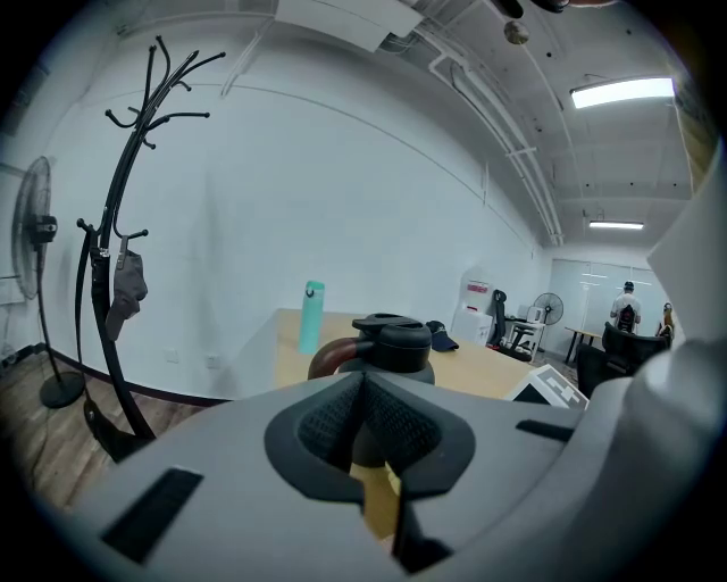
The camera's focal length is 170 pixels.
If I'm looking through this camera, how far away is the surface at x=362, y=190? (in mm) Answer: About 1131 millimeters
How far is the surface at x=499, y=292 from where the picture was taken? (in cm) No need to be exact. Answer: About 228 centimeters
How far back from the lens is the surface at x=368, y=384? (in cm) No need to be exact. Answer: About 10 centimeters
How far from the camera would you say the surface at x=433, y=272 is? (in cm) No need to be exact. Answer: About 156 centimeters
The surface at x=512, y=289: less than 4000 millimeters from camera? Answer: Yes
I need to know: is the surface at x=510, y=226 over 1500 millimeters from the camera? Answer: Yes
